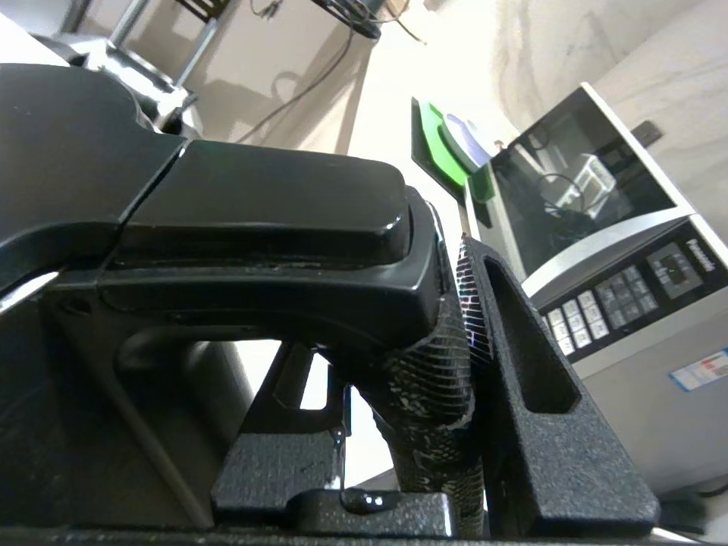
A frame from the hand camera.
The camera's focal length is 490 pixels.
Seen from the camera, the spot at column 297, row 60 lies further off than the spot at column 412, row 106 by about 0.32 m.
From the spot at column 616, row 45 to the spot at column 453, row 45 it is 0.46 m.
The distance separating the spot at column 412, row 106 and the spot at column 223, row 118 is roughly 0.72 m.
